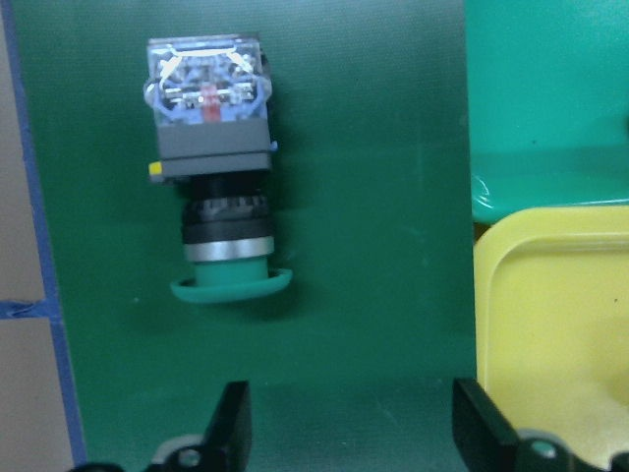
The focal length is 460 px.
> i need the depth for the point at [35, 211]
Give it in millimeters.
227
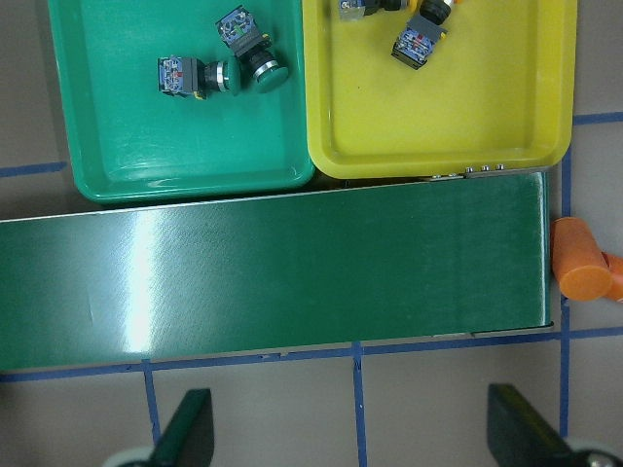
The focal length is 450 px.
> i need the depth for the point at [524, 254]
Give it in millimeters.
430
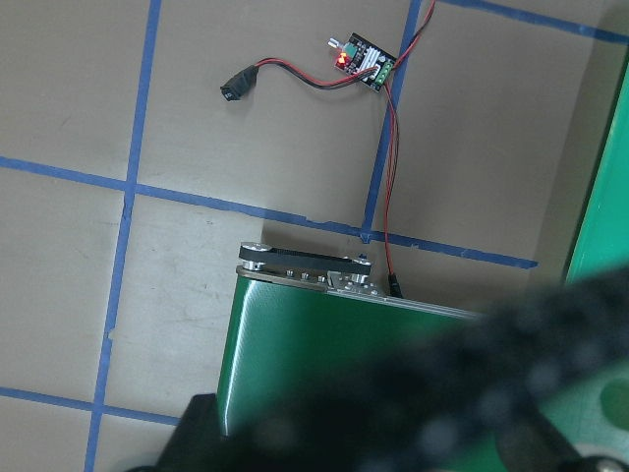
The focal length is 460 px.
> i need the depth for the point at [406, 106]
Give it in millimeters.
450
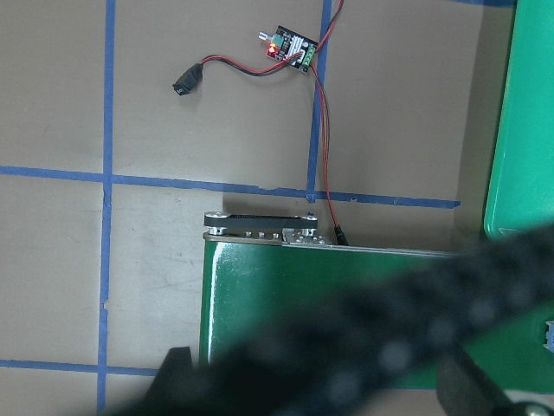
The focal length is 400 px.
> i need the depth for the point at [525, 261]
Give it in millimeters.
173
